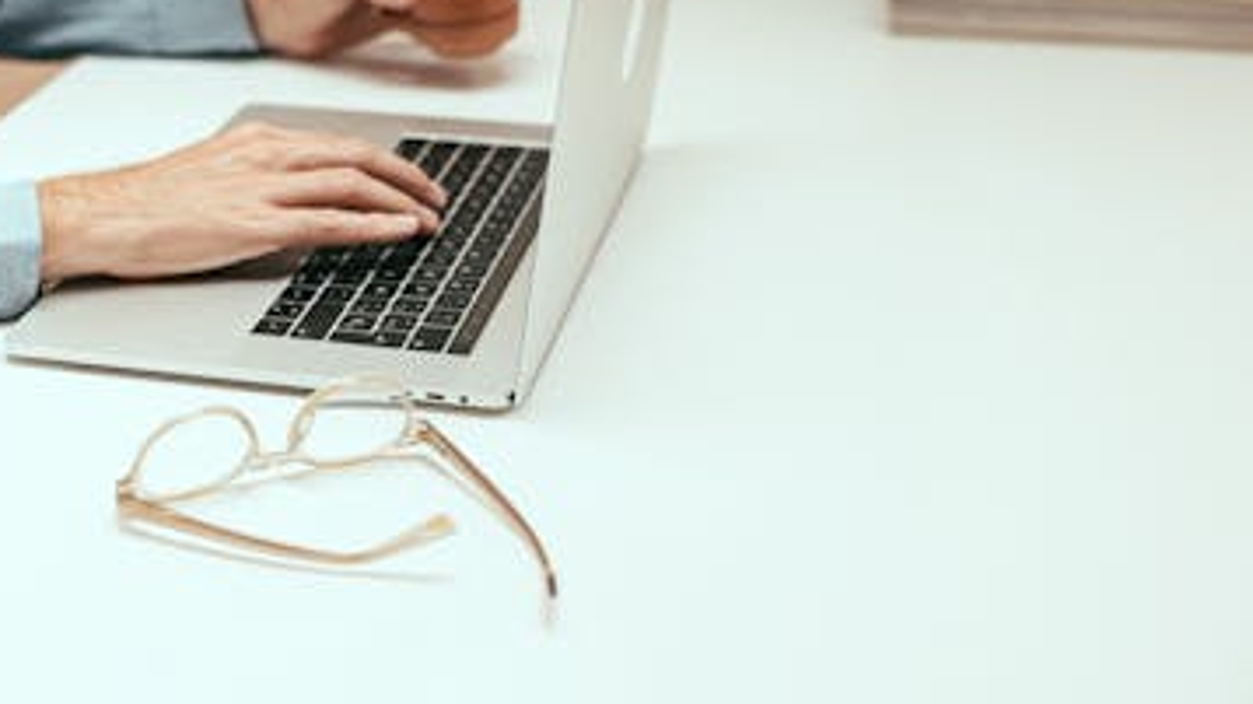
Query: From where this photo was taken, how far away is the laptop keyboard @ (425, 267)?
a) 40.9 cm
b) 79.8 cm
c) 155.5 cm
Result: c) 155.5 cm
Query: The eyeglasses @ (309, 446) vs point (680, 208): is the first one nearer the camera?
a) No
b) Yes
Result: b) Yes
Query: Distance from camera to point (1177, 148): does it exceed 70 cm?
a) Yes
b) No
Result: a) Yes
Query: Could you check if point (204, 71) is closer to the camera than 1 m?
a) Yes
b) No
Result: b) No
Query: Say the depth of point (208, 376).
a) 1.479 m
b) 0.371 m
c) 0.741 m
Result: a) 1.479 m
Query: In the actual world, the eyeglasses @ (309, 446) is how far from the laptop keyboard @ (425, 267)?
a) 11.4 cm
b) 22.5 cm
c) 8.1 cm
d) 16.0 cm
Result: d) 16.0 cm
